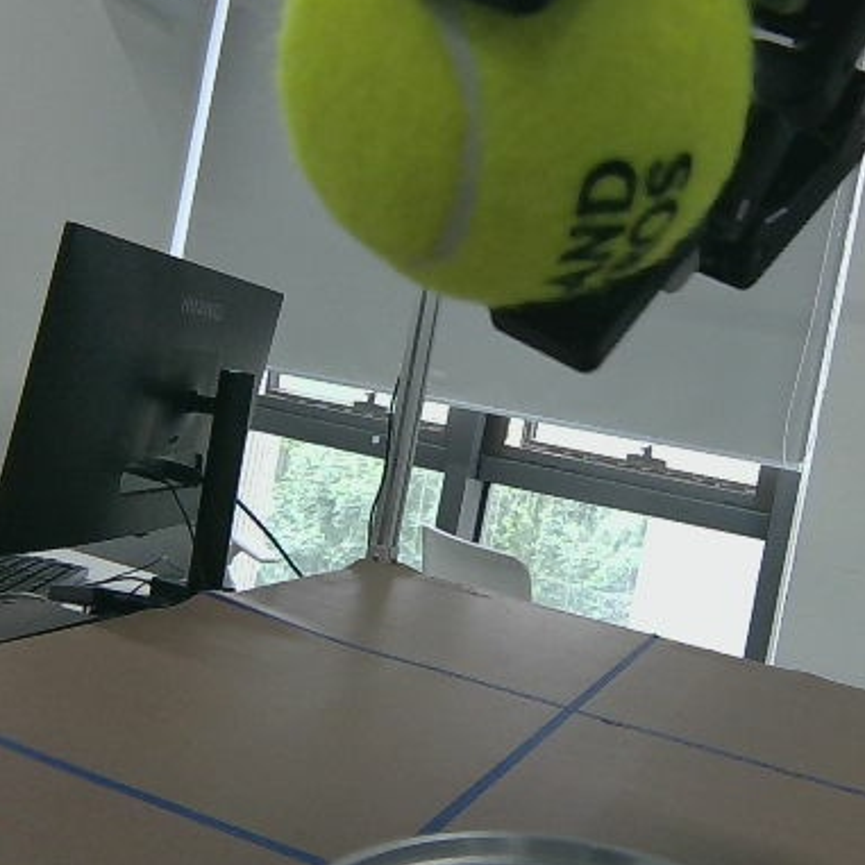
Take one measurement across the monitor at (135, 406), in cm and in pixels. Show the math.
Actual size ≈ 31.2 cm
Endpoints: (108, 539), (167, 254)
Size in pixels = √((167 − 108)² + (539 − 254)²) = 291 px
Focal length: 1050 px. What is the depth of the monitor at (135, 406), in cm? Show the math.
Distance from the camera = focal length × actual size ÷ size in pixels = 1050 × 31.2 ÷ 291 = 112.6 cm
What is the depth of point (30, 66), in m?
2.198
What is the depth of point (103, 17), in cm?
238.4
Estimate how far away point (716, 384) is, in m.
2.464
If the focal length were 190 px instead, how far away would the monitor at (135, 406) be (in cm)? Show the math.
Distance from the camera = focal length × actual size ÷ size in pixels = 190 × 31.2 ÷ 291 = 20.4 cm
